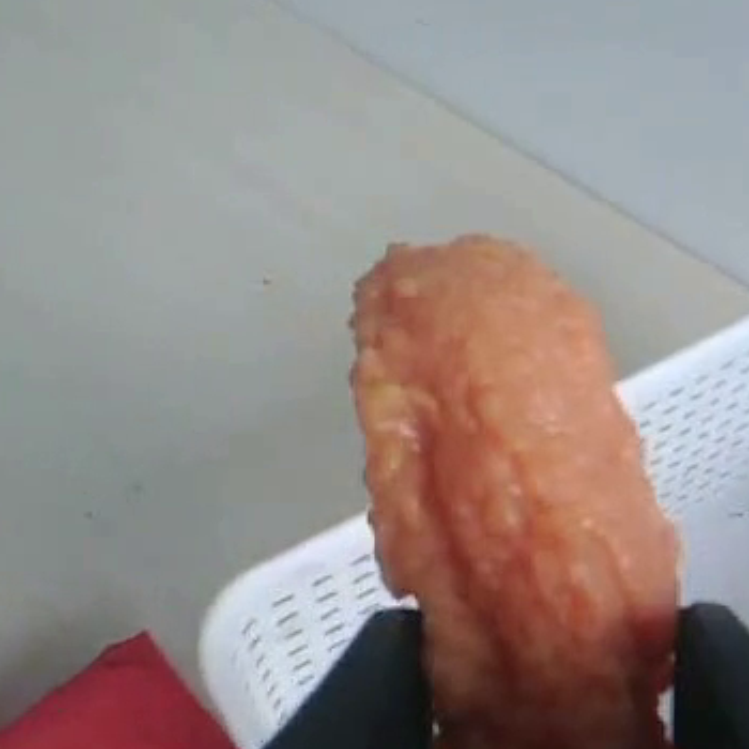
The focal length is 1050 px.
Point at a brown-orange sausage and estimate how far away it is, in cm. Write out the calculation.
Location: (518, 501)
Endpoints: (392, 585), (654, 501)
Size in pixels = sqrt((654 - 392)**2 + (585 - 501)**2) = 275 px
True size ~ 2.9 cm
Depth = focal length * true size / size in pixels = 1050 * 2.9 / 275 = 11.1 cm
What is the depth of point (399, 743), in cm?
9.1
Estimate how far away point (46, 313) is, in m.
0.389
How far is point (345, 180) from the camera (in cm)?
45.2
